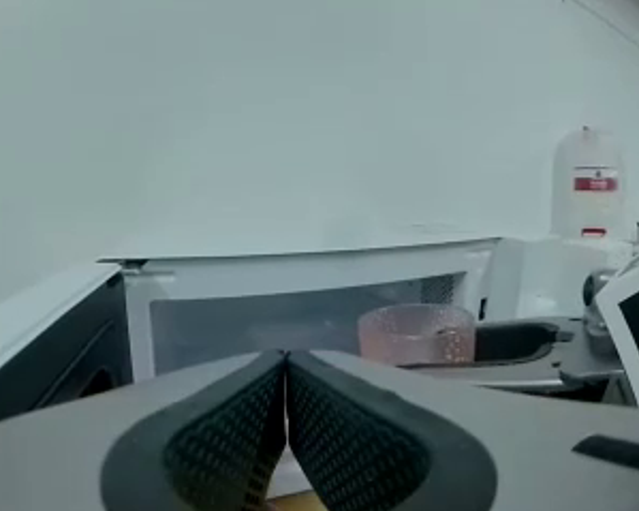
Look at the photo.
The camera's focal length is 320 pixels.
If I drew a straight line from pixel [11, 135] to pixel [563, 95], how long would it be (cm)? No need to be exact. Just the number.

215

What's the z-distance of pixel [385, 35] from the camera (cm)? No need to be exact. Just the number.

91

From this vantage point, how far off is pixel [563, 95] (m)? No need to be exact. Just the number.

1.24

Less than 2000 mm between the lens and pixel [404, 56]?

yes

